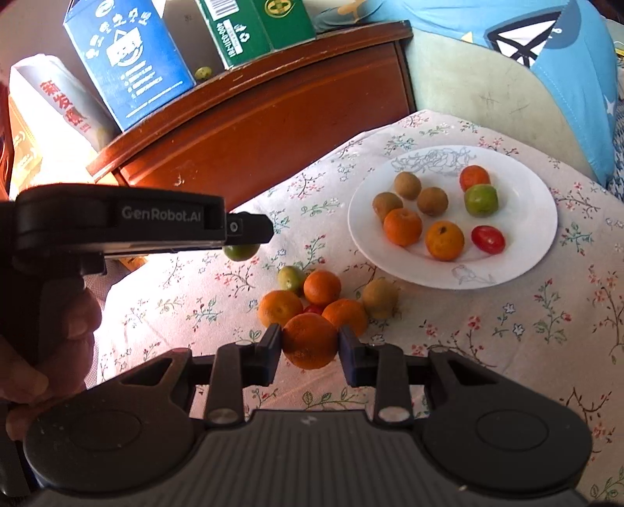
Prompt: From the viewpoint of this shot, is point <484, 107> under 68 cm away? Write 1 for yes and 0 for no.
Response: 1

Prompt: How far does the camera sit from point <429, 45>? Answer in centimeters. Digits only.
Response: 30.4

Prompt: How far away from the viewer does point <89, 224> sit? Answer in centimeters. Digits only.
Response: 6.7

